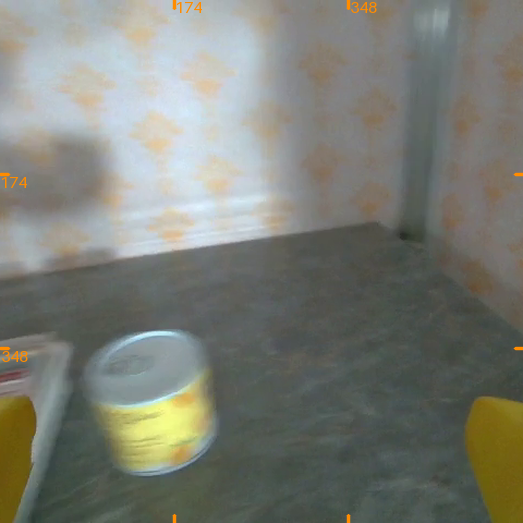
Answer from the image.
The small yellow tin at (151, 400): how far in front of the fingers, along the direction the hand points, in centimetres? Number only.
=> 12.1
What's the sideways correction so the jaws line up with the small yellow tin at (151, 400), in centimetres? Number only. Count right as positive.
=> -6.0
